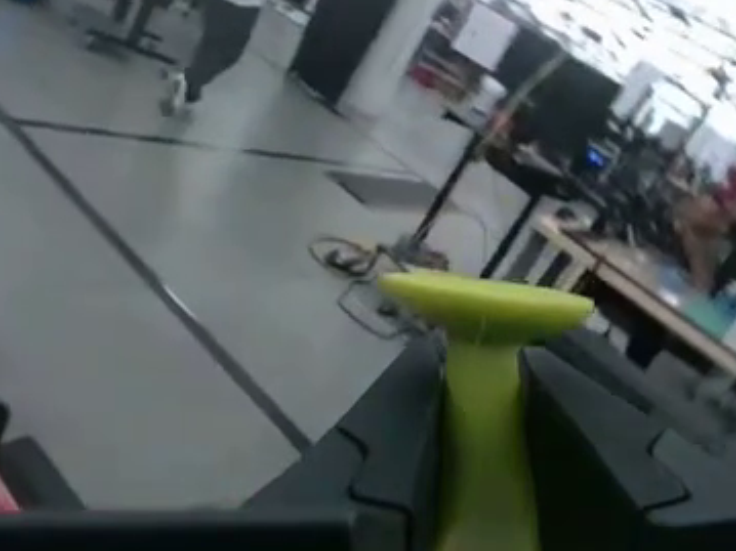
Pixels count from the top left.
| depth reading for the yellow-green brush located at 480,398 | 9cm |
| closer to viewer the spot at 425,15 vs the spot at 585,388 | The spot at 585,388 |
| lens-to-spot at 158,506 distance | 194cm |
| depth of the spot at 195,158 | 420cm |
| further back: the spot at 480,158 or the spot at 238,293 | The spot at 480,158 |
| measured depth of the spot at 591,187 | 332cm |
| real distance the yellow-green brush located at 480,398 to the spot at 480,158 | 362cm |
